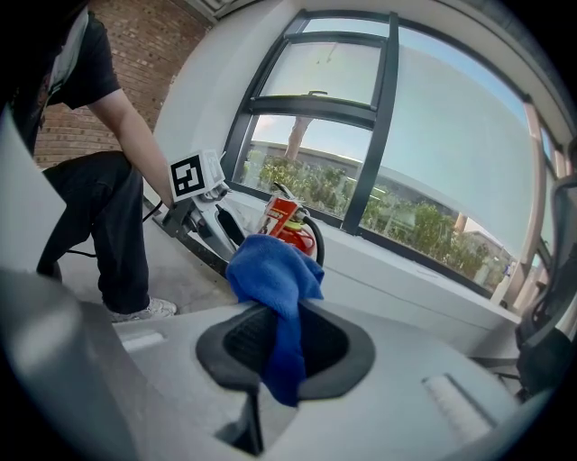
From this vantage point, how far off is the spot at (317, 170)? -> ~0.755 metres
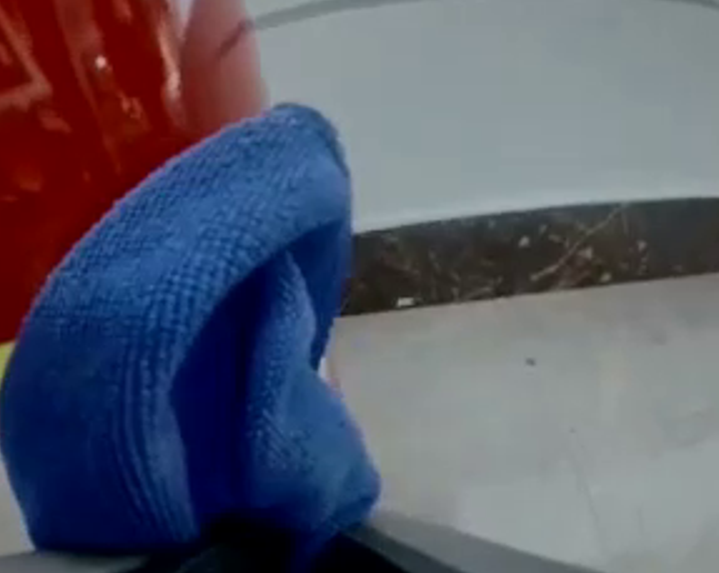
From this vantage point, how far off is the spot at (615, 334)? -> ~0.312 metres
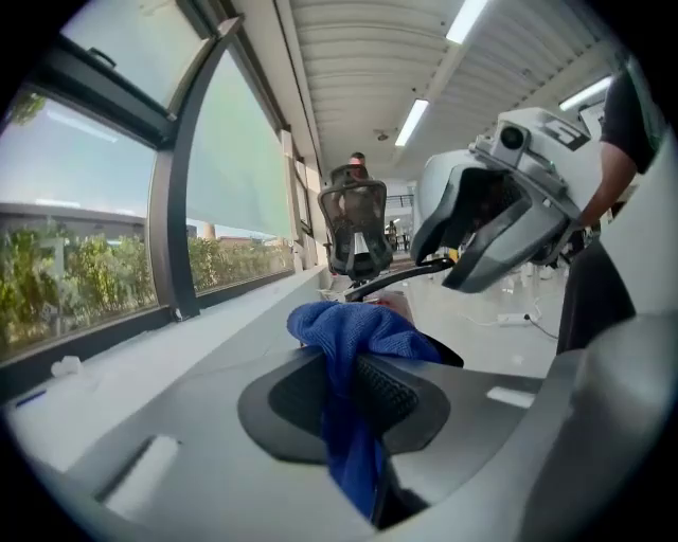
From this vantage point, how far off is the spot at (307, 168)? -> ~2.913 metres
